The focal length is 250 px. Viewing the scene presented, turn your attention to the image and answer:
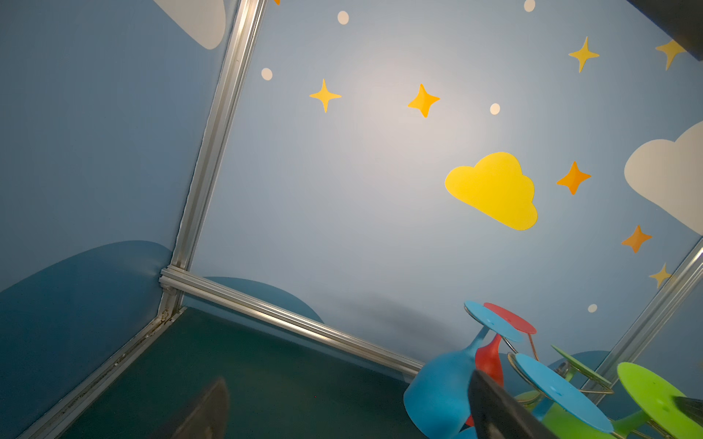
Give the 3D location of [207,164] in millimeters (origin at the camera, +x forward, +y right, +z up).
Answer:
(503, -285, 142)

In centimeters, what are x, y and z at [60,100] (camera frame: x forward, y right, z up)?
(24.8, -28.7, 13.1)

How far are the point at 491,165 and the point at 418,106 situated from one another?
8.21 inches

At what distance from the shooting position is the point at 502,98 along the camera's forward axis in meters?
0.512

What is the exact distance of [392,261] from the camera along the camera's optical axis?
603mm

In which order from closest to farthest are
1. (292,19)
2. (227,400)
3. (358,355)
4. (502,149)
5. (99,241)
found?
(227,400) < (99,241) < (292,19) < (502,149) < (358,355)

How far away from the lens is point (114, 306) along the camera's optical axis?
0.421 m

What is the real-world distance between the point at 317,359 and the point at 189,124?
53.1cm

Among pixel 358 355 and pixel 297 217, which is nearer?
pixel 297 217

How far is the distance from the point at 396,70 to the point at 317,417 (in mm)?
651

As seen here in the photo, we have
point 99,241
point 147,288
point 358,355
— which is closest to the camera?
point 99,241

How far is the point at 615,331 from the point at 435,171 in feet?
2.278

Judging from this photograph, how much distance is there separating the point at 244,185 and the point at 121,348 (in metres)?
0.372

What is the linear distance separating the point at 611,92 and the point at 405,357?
2.375 ft

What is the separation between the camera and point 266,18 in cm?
45.7

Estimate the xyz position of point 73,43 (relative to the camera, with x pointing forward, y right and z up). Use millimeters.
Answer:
(244, -268, 181)

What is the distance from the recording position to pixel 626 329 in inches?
27.29

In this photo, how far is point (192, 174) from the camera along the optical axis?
50.8cm

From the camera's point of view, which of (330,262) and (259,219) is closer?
(259,219)

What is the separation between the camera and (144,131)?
0.357 metres

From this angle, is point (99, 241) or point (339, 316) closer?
point (99, 241)

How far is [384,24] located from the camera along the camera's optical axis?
468 millimetres

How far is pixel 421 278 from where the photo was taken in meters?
0.620
